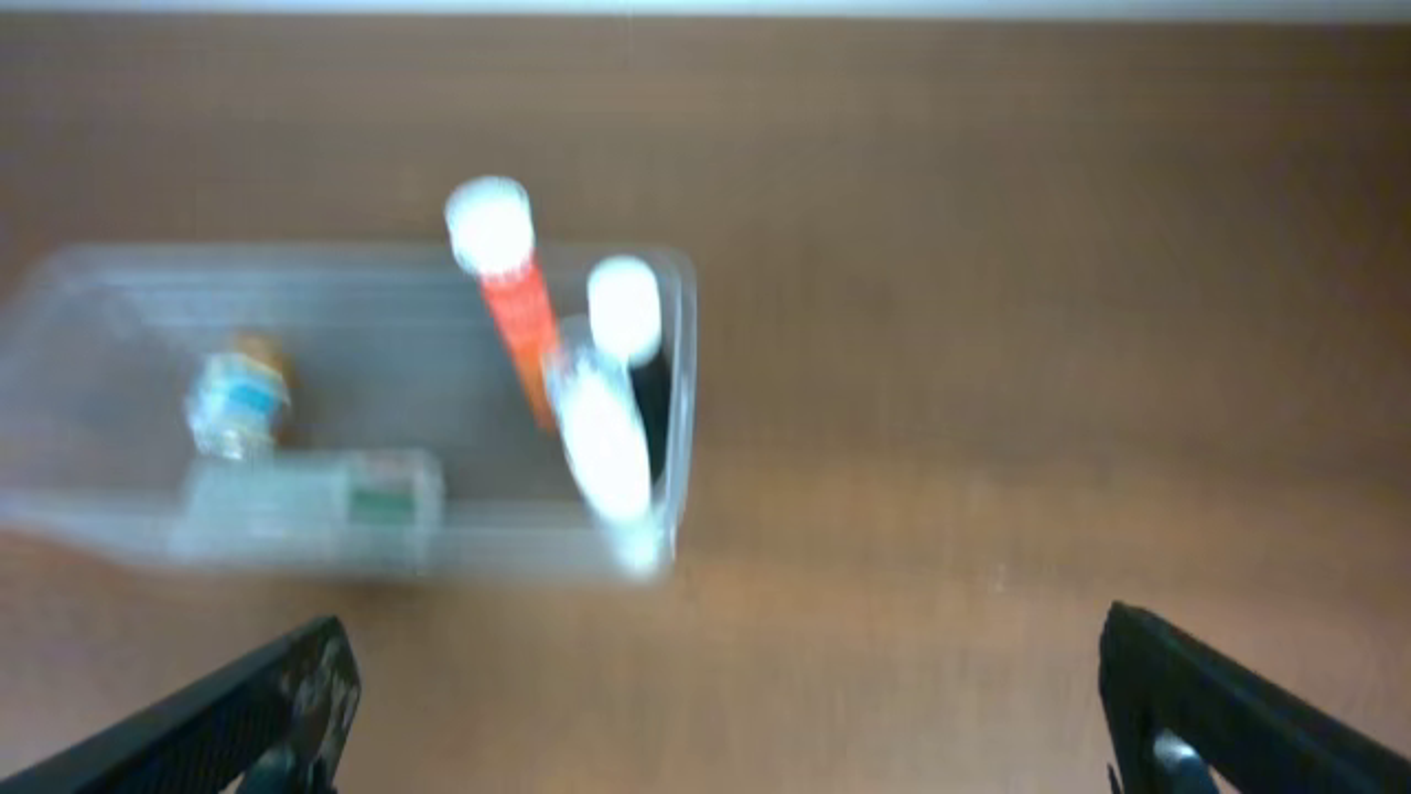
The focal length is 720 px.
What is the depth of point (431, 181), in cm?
50.1
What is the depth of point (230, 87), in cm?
56.4
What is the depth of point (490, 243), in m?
0.283
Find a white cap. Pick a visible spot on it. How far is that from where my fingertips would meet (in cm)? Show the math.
Where the fingertips would meet: at (697, 657), depth ≈ 9.5 cm
White cap: at (625, 298), depth ≈ 29.6 cm
Forward = object depth - fingertip depth = 29.6 - 9.5 = 20.1 cm
Right of the fingertips ≈ -3.0 cm
Down from the fingertips ≈ -7.4 cm
Total distance = √(forward² + right² + down²) = √(20.1² + (-3.0)² + (-7.4)²) = 21.6 cm
